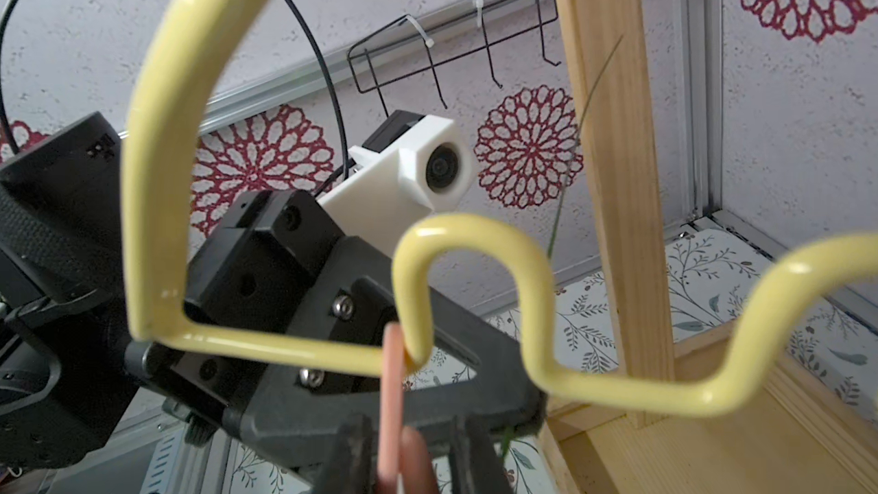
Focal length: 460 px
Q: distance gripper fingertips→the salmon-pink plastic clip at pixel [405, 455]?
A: 0.5 inches.
